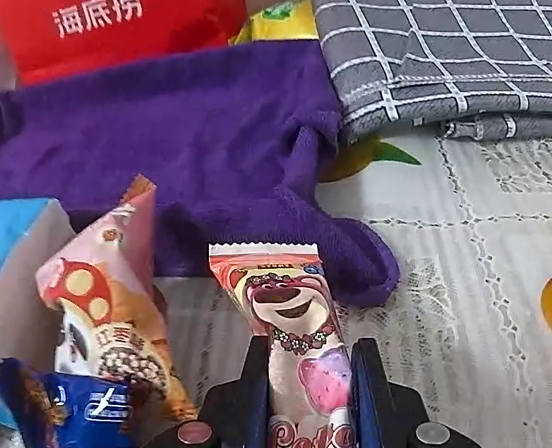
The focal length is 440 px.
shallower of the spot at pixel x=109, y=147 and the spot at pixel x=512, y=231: spot at pixel x=512, y=231
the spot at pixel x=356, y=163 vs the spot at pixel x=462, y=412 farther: spot at pixel x=356, y=163
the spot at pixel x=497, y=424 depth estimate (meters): 0.125
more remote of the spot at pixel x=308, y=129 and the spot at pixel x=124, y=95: spot at pixel x=124, y=95
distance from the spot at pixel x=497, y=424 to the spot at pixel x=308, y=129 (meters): 0.162
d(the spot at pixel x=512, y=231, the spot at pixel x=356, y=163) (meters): 0.096
